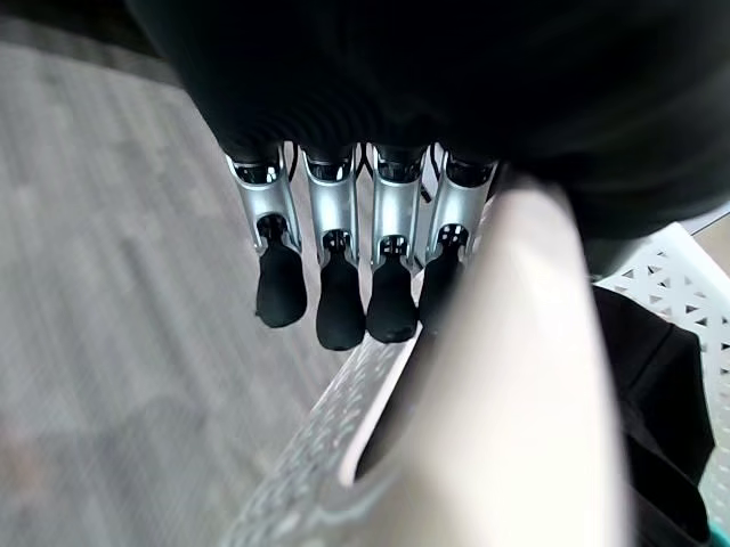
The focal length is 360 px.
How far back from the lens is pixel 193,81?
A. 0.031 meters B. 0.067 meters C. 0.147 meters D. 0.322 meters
B
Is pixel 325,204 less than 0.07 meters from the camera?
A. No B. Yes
A
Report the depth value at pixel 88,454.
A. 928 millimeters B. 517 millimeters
B
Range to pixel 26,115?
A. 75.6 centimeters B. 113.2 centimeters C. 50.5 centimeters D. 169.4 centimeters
A
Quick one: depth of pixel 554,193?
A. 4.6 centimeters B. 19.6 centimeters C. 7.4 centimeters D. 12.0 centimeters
C
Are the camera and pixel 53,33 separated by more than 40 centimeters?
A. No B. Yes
B
